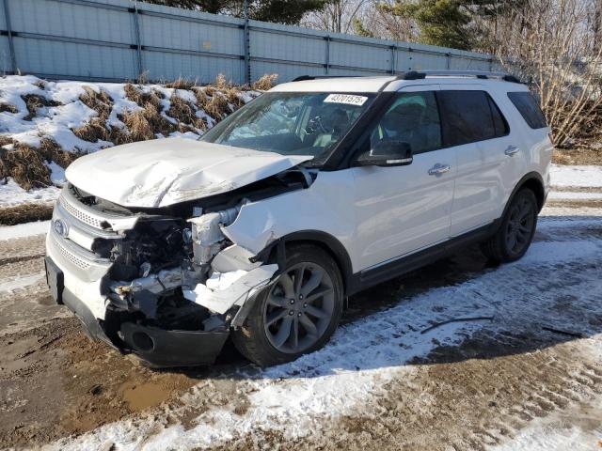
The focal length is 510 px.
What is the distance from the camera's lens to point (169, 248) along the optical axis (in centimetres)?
303

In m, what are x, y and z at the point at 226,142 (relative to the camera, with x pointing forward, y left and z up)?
(4.34, 0.63, 0.70)

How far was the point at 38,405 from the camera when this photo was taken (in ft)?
9.86

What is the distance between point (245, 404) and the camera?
300 cm

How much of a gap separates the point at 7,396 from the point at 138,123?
26.9 ft

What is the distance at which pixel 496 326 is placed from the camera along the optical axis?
13.3ft

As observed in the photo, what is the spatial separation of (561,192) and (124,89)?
9.42 m

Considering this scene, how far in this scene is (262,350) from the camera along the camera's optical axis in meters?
3.24

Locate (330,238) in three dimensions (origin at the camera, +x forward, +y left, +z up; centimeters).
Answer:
(344, -20, -8)

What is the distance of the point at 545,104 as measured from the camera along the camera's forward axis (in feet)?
49.6

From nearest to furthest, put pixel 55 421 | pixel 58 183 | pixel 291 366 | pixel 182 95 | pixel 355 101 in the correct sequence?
pixel 55 421
pixel 291 366
pixel 355 101
pixel 58 183
pixel 182 95

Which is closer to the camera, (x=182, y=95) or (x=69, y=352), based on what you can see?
(x=69, y=352)

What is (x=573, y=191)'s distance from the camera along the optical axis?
9.94 m

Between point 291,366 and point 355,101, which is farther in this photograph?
point 355,101

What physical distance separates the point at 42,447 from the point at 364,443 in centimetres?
167

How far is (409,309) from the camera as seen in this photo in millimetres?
4309

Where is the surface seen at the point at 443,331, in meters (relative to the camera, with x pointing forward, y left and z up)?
(3.94, -1.09, -0.81)

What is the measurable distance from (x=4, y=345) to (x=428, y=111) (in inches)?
147

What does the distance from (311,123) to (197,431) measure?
2.40 meters

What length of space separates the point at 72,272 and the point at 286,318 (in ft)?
4.45

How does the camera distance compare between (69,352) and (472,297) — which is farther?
(472,297)

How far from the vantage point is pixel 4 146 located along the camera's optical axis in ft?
27.9

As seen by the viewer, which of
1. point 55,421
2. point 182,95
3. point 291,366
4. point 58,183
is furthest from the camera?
point 182,95
